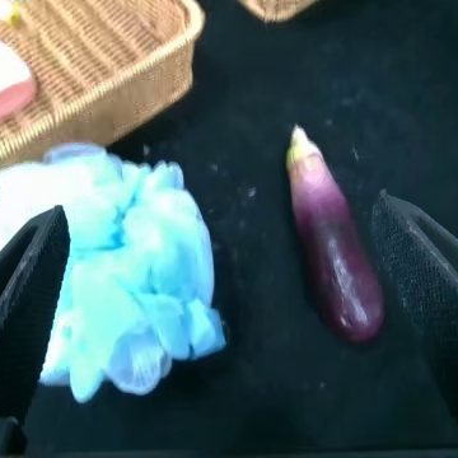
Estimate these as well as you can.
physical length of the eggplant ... 17 centimetres
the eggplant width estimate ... 4 centimetres
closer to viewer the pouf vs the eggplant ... The pouf
